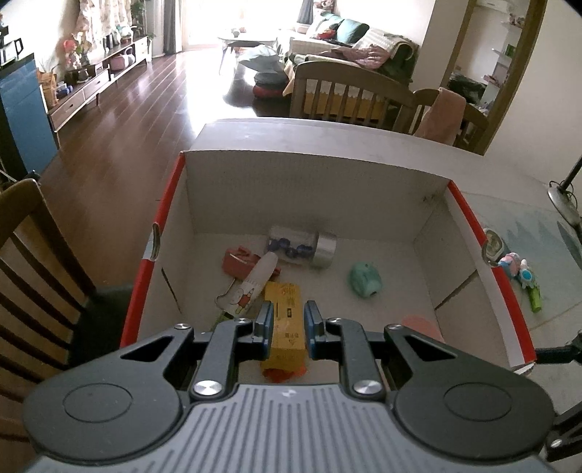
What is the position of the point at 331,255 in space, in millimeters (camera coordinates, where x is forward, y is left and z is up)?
(265, -41, -11)

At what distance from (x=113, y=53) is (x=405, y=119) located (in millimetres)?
3191

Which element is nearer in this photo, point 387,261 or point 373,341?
point 373,341

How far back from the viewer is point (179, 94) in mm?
2331

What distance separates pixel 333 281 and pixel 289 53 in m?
2.63

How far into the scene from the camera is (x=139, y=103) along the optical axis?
2162mm

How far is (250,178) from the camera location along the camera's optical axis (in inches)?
9.84

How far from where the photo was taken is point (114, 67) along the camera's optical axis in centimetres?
225.5

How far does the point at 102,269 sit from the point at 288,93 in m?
1.65

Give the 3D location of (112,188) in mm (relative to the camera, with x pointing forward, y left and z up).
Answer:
(1409, 1090, 343)

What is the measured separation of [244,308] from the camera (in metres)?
0.21

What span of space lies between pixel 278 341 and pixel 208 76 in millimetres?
3360

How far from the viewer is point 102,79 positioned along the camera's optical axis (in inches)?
76.78

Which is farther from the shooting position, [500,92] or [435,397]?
[500,92]

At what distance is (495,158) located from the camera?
1.07 m

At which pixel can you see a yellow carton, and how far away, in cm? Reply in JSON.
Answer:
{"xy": [286, 320], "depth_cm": 20.5}

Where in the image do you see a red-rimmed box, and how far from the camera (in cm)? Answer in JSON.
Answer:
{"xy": [484, 240], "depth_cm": 20.7}

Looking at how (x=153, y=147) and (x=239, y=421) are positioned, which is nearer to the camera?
(x=239, y=421)

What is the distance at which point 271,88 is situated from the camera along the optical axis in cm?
212.5
